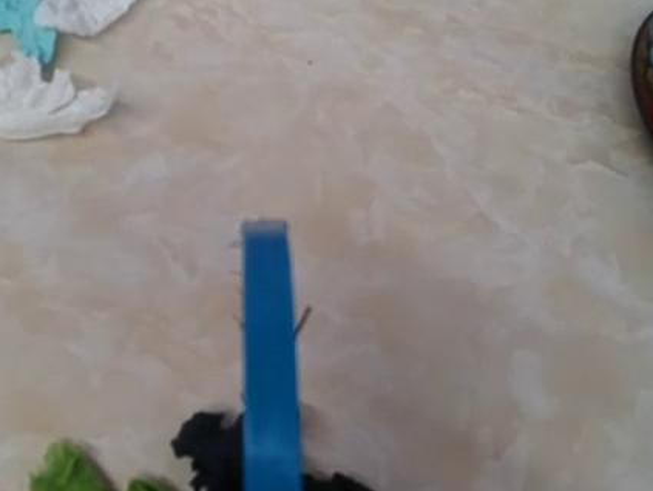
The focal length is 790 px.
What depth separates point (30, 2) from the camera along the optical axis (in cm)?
28.4

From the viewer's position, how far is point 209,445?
8.67 inches

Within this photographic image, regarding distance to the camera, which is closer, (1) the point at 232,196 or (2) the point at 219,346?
(2) the point at 219,346

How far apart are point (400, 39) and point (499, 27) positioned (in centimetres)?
5.0

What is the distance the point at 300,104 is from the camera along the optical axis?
11.80 inches

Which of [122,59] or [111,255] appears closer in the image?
[111,255]

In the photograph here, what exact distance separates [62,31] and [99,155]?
61 millimetres

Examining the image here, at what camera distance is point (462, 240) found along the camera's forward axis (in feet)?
0.938

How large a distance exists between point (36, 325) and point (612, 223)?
21.8 centimetres

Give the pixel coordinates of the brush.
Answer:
[270, 425]

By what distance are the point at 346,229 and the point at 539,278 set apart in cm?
7.4

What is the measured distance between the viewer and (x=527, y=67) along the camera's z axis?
336mm

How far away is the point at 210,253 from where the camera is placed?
0.261 meters

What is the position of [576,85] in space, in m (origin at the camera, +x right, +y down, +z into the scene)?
(0.110, -0.070, 0.338)

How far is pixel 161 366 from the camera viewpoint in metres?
0.239

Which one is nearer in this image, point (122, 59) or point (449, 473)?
point (449, 473)

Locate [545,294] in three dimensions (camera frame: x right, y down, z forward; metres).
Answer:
(0.080, 0.017, 0.282)

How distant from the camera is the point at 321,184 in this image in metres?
0.284
